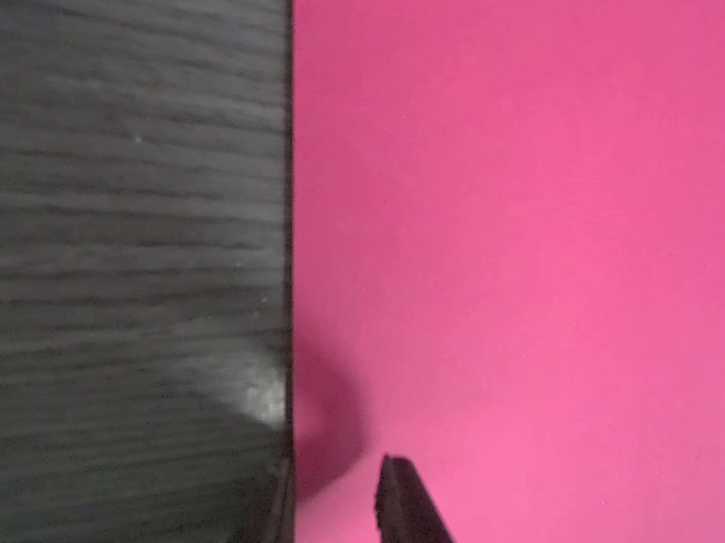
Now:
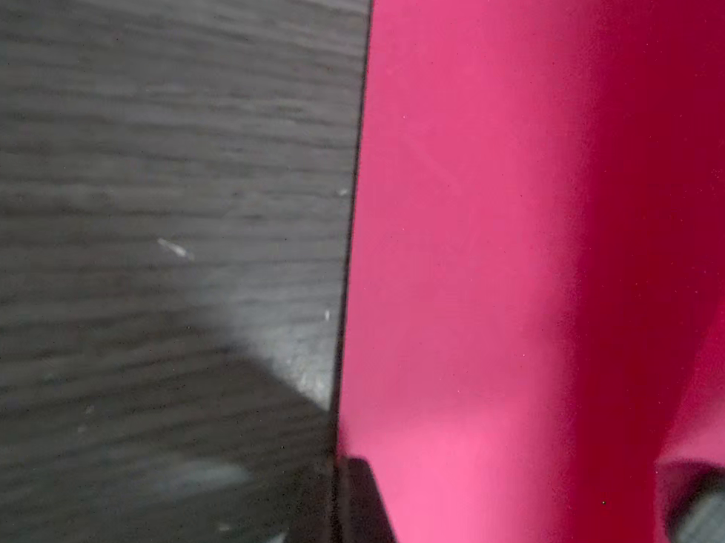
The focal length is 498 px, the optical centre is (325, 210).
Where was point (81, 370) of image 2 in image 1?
[262, 264]
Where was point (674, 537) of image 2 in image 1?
moved
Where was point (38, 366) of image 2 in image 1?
[233, 255]
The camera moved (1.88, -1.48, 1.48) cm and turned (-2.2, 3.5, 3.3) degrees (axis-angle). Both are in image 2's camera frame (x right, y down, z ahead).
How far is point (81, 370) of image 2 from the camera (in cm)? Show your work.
Same point in image 1: (262, 264)
Lens distortion: small, but non-square pixels can throw off triangulation
Depth by eye: about 7.0 cm
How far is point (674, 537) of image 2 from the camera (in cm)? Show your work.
Same point in image 1: it moved, so can't triangulate
Depth by eye: about 9.0 cm
